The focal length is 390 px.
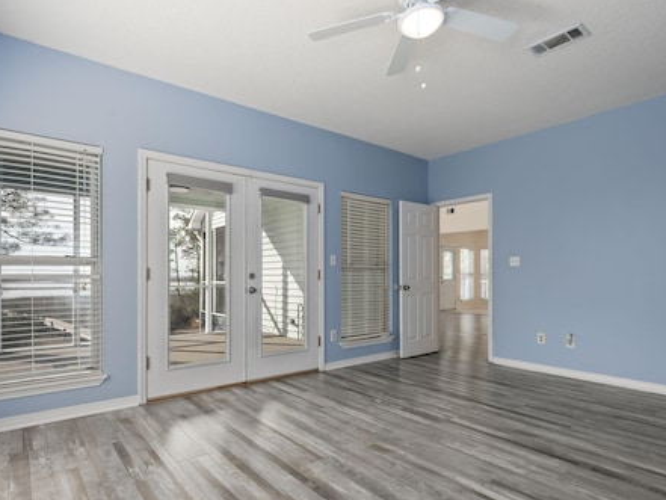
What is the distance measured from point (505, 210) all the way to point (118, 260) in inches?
175

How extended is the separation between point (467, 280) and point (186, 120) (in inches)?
467

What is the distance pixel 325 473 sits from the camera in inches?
82.5

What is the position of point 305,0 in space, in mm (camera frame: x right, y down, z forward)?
(-181, -1522, 2488)

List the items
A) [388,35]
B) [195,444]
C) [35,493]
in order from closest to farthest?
1. [35,493]
2. [195,444]
3. [388,35]

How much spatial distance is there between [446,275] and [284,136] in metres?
9.90

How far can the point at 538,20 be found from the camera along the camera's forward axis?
2.80 metres

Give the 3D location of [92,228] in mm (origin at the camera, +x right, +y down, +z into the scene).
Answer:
(-1897, -162, 2966)

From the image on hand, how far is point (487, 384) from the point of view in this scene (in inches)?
159

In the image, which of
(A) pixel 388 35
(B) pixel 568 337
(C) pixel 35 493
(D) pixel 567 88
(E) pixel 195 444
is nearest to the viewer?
(C) pixel 35 493

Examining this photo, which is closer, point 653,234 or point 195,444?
point 195,444

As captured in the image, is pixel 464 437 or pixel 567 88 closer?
pixel 464 437

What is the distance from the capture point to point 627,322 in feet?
13.6

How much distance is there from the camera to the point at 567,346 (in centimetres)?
453

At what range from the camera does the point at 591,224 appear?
176 inches

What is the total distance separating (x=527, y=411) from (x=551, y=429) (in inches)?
14.8

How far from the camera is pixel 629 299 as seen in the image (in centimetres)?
417

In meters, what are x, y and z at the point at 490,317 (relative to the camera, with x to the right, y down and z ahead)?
(2.01, 0.90, 5.22)

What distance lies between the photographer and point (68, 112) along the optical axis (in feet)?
9.53

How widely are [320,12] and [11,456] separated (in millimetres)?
3338

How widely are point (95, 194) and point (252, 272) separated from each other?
1551 millimetres

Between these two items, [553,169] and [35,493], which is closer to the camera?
[35,493]

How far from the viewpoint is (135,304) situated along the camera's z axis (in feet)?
10.2
